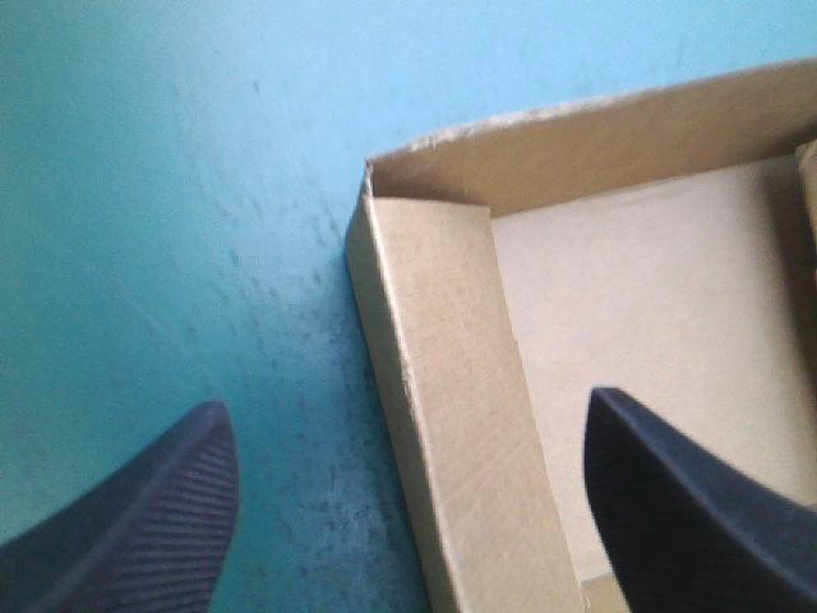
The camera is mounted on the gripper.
### Side of the box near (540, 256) with respect to the end effector: left or right?
right

### How much more forward travel do the fingers need to be level with the box?
19.2 centimeters

